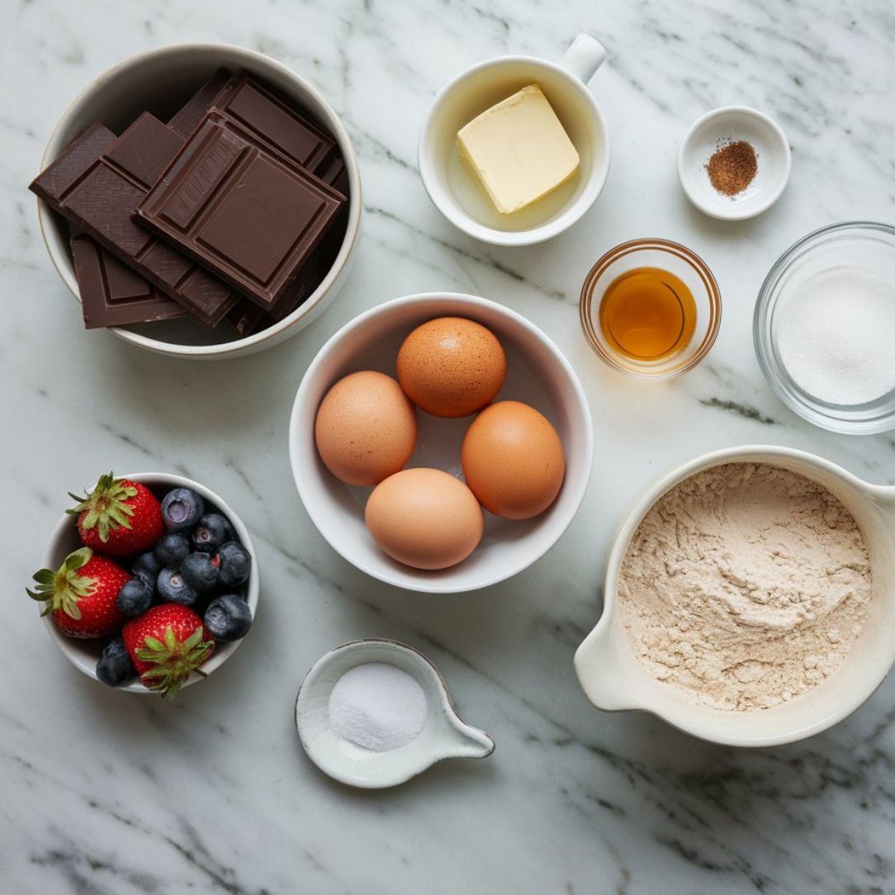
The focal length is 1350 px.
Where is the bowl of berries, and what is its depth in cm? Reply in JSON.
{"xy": [149, 583], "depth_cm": 63.0}
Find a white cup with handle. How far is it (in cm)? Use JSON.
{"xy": [484, 97], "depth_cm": 66.5}
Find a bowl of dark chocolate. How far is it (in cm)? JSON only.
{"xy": [223, 260], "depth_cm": 61.6}
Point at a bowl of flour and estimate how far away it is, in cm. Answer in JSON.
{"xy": [759, 594], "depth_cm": 62.5}
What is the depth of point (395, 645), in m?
0.66
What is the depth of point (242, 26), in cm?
67.2
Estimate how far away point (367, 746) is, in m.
0.67
